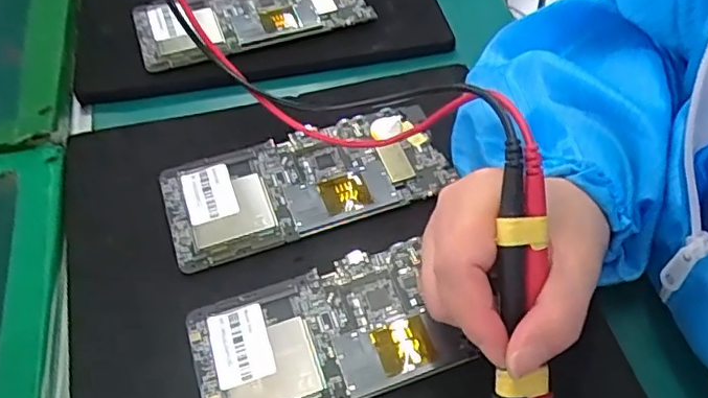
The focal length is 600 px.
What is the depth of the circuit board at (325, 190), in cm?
34.0
